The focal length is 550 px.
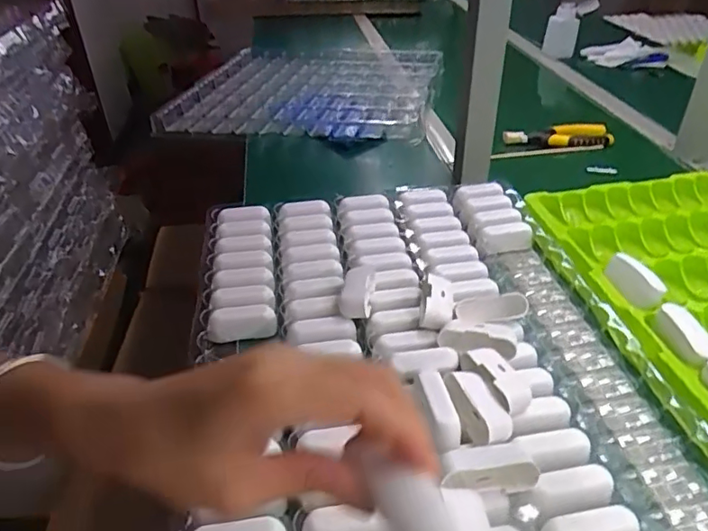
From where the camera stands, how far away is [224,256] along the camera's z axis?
1.927 feet

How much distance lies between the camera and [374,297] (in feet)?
1.743

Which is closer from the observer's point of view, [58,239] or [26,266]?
[26,266]

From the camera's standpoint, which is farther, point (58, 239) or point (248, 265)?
point (58, 239)

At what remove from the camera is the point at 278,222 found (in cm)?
64.6

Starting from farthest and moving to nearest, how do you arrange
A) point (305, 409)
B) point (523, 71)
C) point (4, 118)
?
point (523, 71) → point (4, 118) → point (305, 409)

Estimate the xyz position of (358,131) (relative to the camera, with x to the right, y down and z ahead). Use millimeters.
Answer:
(8, -211, 866)

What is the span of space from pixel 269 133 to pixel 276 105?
0.374ft

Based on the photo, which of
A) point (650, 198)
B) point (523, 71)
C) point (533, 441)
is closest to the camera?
point (533, 441)

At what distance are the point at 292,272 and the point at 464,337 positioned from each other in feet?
0.662

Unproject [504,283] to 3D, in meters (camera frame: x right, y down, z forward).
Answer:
(0.157, 0.018, 0.572)

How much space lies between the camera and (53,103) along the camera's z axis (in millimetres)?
1001

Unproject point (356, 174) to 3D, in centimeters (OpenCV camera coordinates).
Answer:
(0.4, -15.2, 91.3)

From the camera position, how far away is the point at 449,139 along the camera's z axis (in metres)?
0.935

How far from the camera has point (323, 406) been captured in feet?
0.703

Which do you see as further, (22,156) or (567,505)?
(22,156)

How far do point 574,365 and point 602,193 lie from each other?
29.3 centimetres

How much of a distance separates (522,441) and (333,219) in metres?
0.343

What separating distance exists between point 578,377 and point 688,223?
28.7 cm

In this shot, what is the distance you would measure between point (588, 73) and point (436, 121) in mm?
457

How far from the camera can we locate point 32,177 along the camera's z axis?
874 millimetres

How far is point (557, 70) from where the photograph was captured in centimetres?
123.5

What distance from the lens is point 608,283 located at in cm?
54.6
